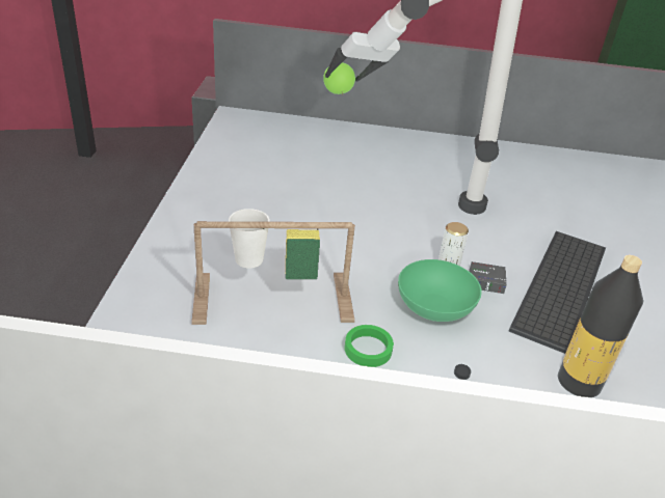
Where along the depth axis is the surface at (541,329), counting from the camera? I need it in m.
1.43
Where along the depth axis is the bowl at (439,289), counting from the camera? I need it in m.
1.53
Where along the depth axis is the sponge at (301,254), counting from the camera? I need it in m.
1.36
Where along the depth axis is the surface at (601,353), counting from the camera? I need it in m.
1.23
